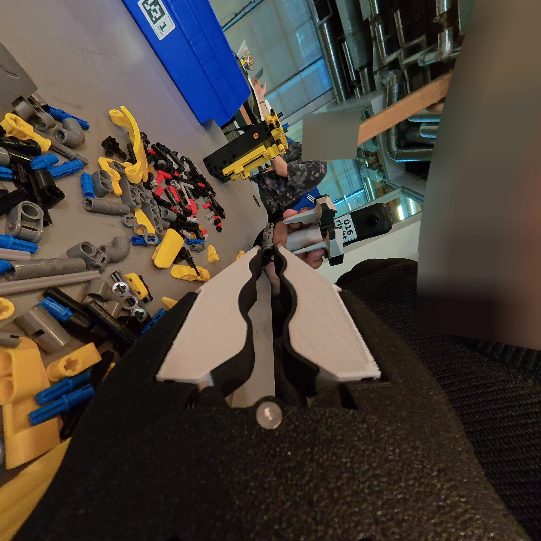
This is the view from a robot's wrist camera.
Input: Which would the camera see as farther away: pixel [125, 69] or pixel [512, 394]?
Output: pixel [125, 69]
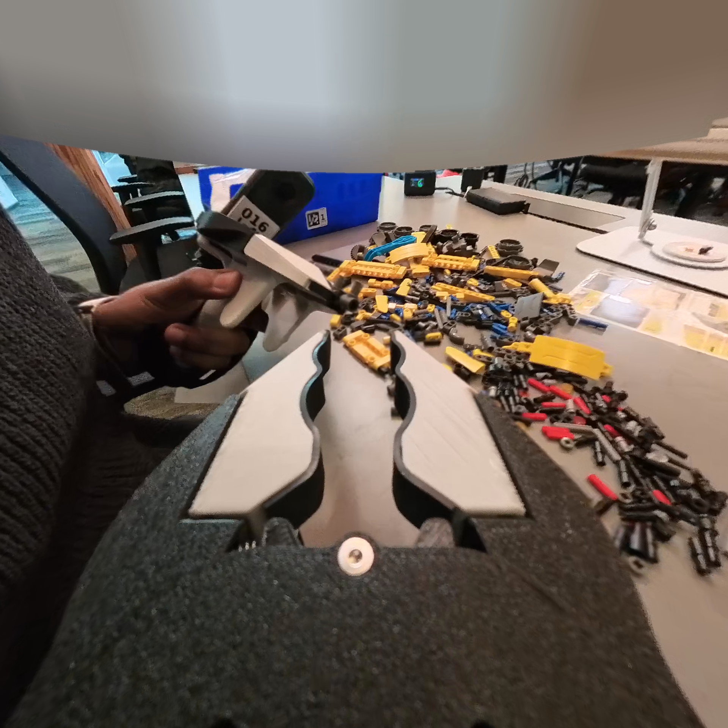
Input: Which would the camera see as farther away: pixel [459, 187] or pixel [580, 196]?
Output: pixel [580, 196]
